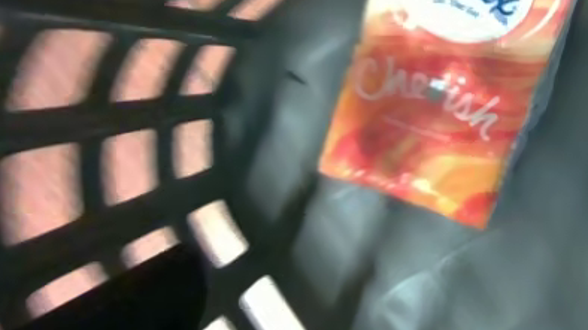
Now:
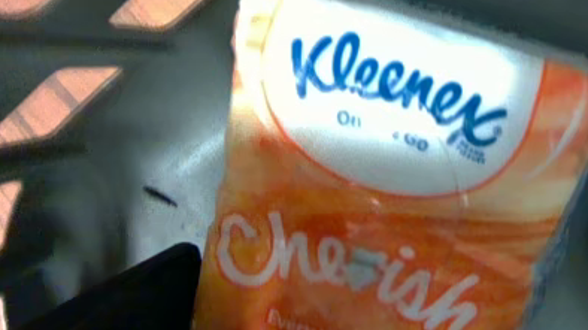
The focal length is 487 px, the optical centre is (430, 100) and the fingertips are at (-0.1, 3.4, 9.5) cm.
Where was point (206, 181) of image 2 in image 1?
[326, 69]
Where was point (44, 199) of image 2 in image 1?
[235, 68]
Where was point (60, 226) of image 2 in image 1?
[239, 88]
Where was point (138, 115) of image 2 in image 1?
[292, 23]
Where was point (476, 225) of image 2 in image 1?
[500, 65]
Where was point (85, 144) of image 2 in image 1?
[266, 35]
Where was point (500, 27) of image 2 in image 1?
out of view
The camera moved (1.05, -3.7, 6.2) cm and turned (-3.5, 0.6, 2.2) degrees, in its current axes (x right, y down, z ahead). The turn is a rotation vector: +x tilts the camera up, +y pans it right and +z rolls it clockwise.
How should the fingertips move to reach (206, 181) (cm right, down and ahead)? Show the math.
In image 1: (326, 69)
Lens distortion: small
Without the rotation = (326, 69) rotated by (3.5, -0.6, -2.2) degrees = (318, 43)
Shift in y = 43 - 181 = -138 px
Pixels from centre = 43 - 100 = -57 px
Depth = (focal length × move down - pixels from centre × move ahead) / shift = (487 × (-3.7) - (-57) × 6.2) / (-138) = (-1801.9 - (-353.4)) / (-138) = -1448.5 / (-138) = 10.5 cm
Right of the camera = (x - centre x) × depth / focal length = (206 - 430) × 10.5 / 487 = -4.8 cm
Down from the camera = (y - centre y) × depth / focal length = (181 - 100) × 10.5 / 487 = 1.7 cm
Offset = (right, down, depth) - fingertips = (-4.8, 1.7, 10.5) - (-0.1, 3.4, 9.5) = (-4.7, -1.7, 1.0) cm
Between the fingers? no
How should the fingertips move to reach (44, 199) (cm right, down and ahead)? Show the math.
In image 1: (235, 68)
Lens distortion: small
Without the rotation = (235, 68) rotated by (3.5, -0.6, -2.2) degrees = (226, 45)
Shift in x = 226 - 44 = 182 px
Pixels from centre = 226 - 430 = -204 px
Depth = (focal length × move right - pixels from centre × move ahead) / shift = (487 × 1.05 - (-204) × 6.2) / 182 = (511.35 - (-1264.8)) / 182 = 1776.15 / 182 = 9.8 cm
Right of the camera = (x - centre x) × depth / focal length = (44 - 430) × 9.8 / 487 = -7.8 cm
Down from the camera = (y - centre y) × depth / focal length = (199 - 100) × 9.8 / 487 = 2.0 cm
Offset = (right, down, depth) - fingertips = (-7.8, 2.0, 9.8) - (-0.1, 3.4, 9.5) = (-7.7, -1.4, 0.3) cm
Between the fingers? no
